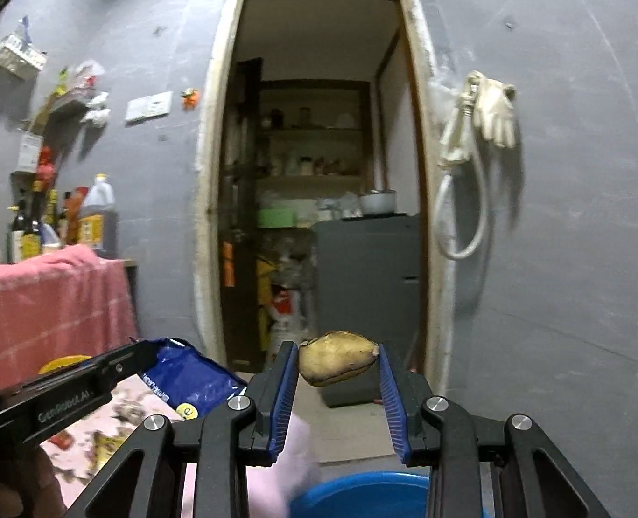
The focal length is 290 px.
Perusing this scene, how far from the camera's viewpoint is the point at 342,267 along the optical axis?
1.157 metres

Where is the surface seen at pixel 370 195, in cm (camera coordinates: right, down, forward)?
(24.2, -30.4, 132.3)

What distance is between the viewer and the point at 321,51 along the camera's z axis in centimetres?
160.9

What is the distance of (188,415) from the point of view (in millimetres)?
124

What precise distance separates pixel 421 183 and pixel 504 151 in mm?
332

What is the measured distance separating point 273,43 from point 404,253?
1.593m

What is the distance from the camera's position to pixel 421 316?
941 millimetres

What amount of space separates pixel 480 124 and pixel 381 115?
58.32 inches

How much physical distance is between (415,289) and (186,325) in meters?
0.919

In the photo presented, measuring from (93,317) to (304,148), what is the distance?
72.97 inches

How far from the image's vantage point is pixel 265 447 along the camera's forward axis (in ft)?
0.199

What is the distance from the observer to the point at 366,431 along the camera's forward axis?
3.318 ft

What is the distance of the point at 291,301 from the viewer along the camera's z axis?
170.3cm

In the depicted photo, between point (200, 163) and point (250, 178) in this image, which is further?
point (250, 178)

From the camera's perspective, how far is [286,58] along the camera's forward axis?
5.514 ft

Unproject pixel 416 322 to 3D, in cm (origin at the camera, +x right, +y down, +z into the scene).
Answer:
(42.7, 27.8, 119.5)

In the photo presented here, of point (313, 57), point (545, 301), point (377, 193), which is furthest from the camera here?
point (313, 57)

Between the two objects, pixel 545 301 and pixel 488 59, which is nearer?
pixel 545 301

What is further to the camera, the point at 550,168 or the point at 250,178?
the point at 250,178

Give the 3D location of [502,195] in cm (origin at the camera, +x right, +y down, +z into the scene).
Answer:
(50.1, -18.2, 65.9)

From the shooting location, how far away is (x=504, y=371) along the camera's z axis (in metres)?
0.629

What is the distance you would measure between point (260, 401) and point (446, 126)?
2.634 ft

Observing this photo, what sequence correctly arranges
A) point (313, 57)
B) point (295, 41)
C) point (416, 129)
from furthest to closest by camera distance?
point (313, 57)
point (295, 41)
point (416, 129)
